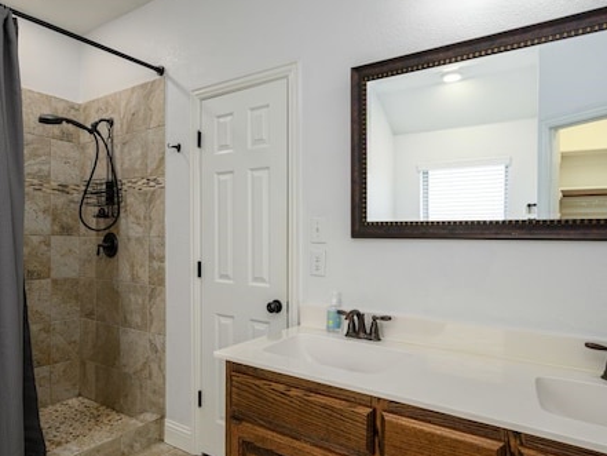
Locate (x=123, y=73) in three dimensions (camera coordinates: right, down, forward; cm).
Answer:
(-121, -103, 279)

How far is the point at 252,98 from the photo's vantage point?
2197 mm

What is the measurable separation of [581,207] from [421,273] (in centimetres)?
59

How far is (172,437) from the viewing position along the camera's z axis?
2472mm

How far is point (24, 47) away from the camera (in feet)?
9.16

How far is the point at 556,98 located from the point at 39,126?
3052 millimetres

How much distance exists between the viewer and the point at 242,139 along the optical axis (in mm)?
2232

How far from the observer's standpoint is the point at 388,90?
1.77 metres

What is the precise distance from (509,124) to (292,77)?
102 centimetres

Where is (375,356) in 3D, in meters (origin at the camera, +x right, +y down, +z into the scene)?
(0.28, 0.51, 1.63)

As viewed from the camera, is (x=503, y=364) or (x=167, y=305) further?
(x=167, y=305)

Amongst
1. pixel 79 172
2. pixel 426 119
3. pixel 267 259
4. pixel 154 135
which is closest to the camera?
pixel 426 119

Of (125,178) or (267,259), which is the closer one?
(267,259)

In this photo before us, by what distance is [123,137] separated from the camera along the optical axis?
9.11 ft

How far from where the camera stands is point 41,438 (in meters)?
2.06

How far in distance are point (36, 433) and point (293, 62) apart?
88.5 inches

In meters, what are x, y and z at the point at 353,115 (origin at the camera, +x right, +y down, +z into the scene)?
(0.22, -0.50, 1.84)

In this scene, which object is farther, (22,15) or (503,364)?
(22,15)

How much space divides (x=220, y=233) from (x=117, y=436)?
1322 mm

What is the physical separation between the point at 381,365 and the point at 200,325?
1.20 meters

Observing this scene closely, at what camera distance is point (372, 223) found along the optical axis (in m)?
1.79

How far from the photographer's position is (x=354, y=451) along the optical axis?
1.23m

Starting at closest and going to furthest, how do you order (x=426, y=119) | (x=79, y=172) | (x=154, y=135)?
(x=426, y=119) → (x=154, y=135) → (x=79, y=172)
